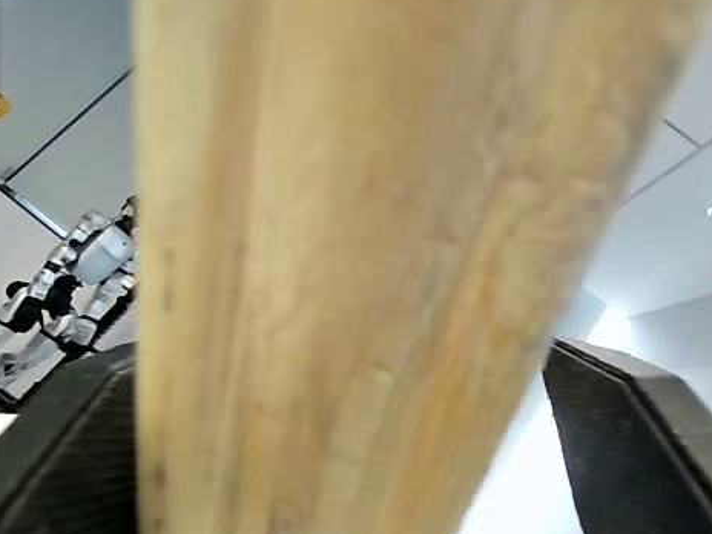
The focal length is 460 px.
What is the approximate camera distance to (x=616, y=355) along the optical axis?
7.8 cm

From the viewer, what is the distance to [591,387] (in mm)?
71

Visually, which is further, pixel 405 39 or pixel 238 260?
pixel 238 260

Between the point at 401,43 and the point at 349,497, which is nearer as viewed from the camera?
the point at 401,43

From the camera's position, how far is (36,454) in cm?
5.6

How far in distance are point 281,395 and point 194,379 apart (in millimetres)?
13

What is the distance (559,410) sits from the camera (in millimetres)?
82

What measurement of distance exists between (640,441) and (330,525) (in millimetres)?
44

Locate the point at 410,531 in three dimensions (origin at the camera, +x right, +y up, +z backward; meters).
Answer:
(0.008, -0.038, -0.063)

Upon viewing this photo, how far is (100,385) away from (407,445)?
4.2 centimetres

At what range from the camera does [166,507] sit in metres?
0.069

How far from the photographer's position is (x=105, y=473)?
2.46 inches

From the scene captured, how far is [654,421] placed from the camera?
58 mm

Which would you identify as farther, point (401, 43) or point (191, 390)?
point (191, 390)

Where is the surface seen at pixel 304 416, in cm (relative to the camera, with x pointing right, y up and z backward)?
(-0.7, -2.1, -6.3)

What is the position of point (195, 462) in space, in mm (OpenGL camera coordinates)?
(-23, -28, -66)

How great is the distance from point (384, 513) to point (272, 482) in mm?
16

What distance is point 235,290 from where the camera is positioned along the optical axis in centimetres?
6.2

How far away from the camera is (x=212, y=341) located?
0.208ft
